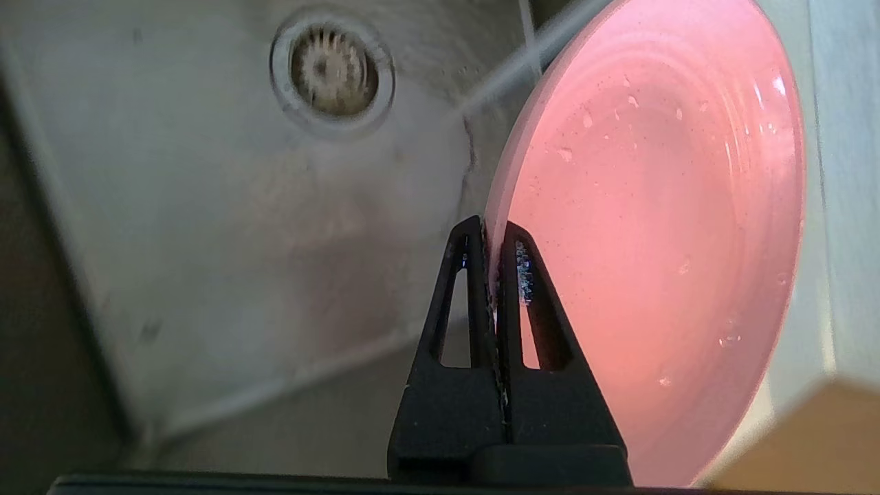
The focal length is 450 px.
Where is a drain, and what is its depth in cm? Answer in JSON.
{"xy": [331, 67], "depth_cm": 41.6}
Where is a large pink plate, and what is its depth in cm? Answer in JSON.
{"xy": [649, 184], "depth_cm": 19.4}
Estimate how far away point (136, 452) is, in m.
0.344
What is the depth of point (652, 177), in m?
0.194
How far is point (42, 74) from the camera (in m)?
0.316
